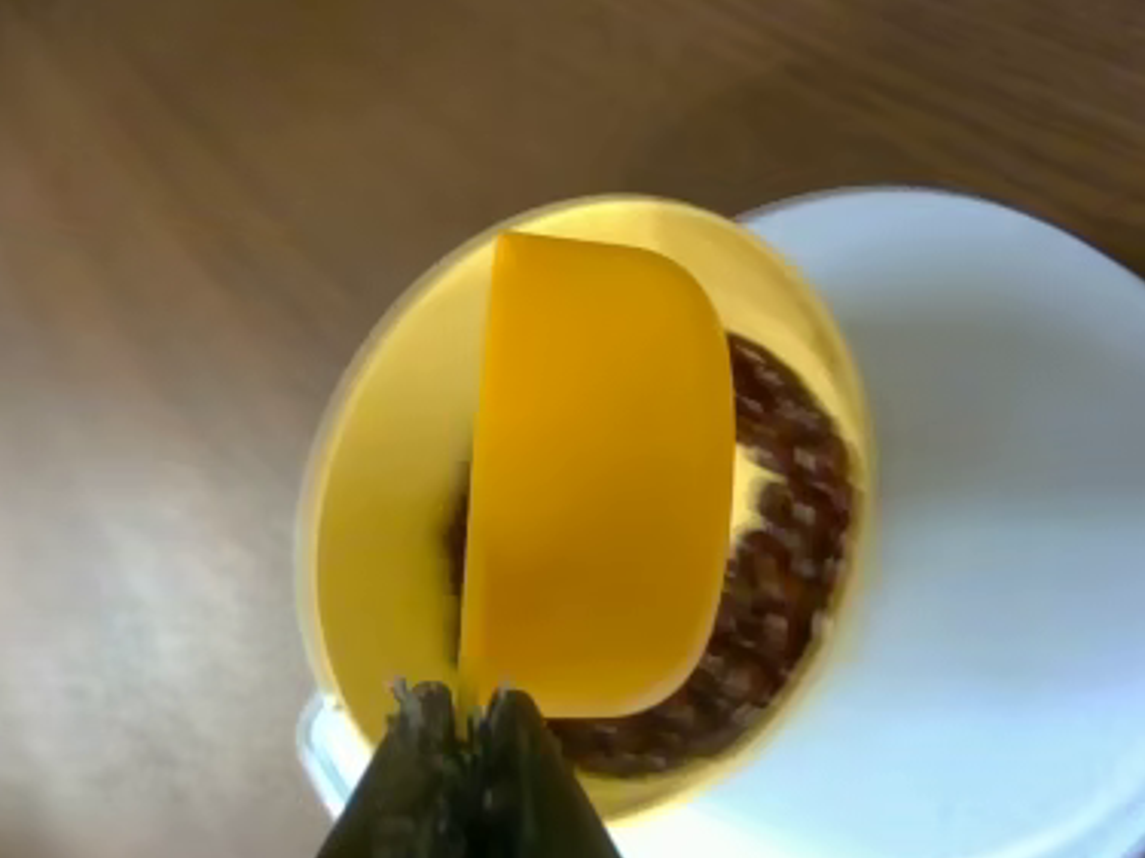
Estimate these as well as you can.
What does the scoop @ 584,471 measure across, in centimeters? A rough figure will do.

Measured across, the scoop @ 584,471 comes to 3cm.

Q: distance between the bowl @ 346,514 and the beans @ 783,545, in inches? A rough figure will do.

In the real scene, the bowl @ 346,514 and the beans @ 783,545 are separated by 3in, point to point.

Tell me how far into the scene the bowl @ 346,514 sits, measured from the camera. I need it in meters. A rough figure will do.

The bowl @ 346,514 has a depth from the camera of 0.21m.

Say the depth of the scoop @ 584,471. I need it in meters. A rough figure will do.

In camera coordinates, the scoop @ 584,471 has a depth of 0.11m.

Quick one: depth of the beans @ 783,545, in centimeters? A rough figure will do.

The beans @ 783,545 has a depth from the camera of 19cm.

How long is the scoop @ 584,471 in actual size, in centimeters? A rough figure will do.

Judging from the image, the scoop @ 584,471 is about 6cm long.

